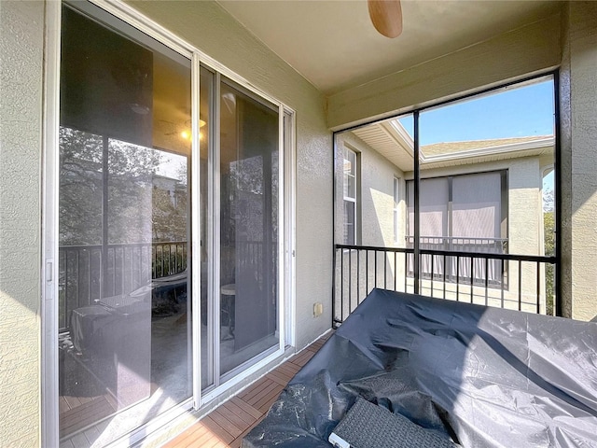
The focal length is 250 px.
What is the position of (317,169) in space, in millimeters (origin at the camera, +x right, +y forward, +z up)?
(229, 3008, 653)

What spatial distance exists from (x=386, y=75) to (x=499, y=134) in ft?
7.64

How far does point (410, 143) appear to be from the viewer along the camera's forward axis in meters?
4.32

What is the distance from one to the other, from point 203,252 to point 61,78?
1.18m

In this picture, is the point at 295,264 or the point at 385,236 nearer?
the point at 295,264

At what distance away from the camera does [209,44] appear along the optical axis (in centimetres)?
182

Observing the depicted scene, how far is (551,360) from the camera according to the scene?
1.15m

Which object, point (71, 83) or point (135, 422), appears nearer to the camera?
point (71, 83)

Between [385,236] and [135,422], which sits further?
[385,236]

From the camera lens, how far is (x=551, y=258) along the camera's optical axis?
2.05 metres

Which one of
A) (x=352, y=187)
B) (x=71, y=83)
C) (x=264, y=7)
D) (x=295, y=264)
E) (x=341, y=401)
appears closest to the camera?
(x=341, y=401)

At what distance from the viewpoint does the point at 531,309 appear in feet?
14.4

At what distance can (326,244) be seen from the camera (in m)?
3.17

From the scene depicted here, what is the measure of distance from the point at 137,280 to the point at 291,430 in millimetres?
1175

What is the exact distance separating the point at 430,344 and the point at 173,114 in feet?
6.67

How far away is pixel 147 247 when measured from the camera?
153 cm

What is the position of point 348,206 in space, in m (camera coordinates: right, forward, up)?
(0.85, 4.27, 0.29)

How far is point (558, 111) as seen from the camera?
6.63 feet

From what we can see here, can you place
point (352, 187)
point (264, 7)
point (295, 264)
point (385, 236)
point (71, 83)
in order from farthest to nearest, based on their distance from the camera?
point (385, 236)
point (352, 187)
point (295, 264)
point (264, 7)
point (71, 83)

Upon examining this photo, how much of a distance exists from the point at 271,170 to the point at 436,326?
72.2 inches

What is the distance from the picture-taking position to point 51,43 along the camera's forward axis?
1167 mm

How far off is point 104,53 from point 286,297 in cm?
228

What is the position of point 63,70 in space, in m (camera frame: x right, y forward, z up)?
(-1.15, 1.23, 0.75)
